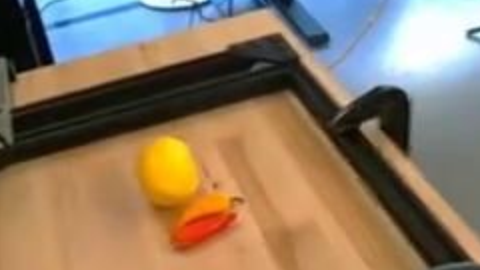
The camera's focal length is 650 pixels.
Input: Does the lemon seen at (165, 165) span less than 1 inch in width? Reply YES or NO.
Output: NO
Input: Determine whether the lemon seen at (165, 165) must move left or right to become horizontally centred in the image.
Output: right
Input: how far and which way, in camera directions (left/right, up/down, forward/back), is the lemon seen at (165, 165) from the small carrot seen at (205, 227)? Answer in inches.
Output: 1.2 to the left, then 2.0 up, then 0.7 forward
